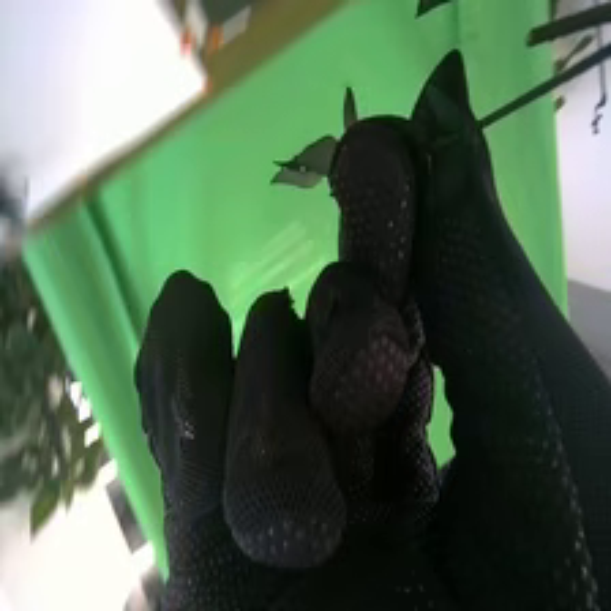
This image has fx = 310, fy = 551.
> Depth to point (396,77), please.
39in
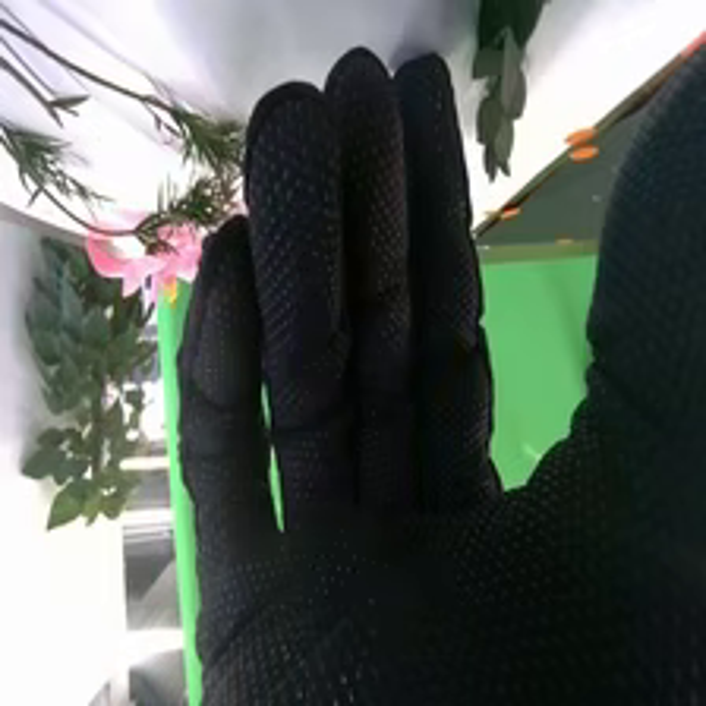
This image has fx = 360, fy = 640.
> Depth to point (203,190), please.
6in
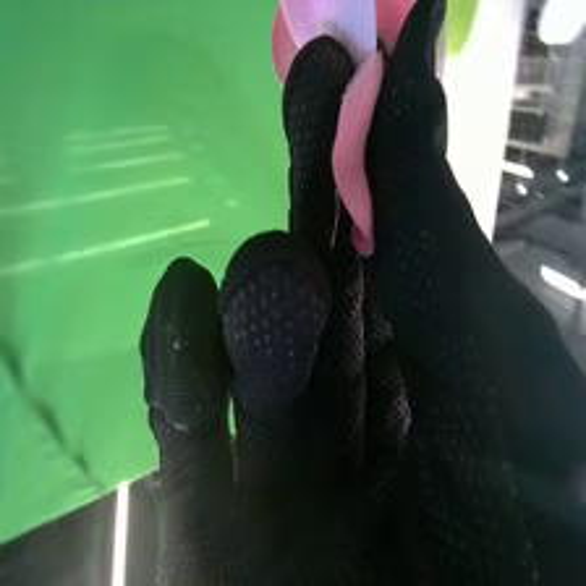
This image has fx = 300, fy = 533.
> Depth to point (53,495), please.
36in
